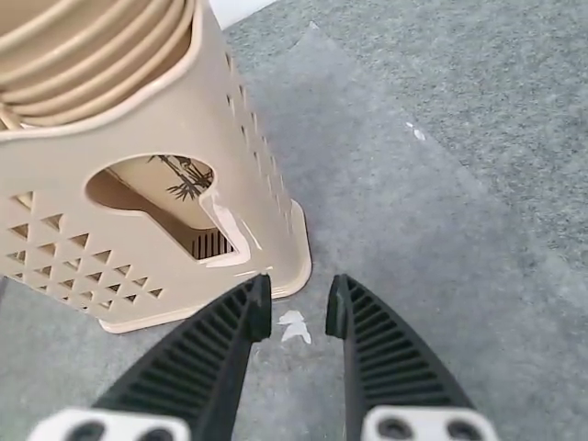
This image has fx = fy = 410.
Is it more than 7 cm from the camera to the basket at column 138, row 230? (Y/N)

Y

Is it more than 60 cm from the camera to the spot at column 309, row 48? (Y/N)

N

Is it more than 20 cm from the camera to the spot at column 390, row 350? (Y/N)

N

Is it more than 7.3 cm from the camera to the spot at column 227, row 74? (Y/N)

Y

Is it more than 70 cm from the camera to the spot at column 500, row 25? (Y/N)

N

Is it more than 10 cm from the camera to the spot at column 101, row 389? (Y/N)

Y

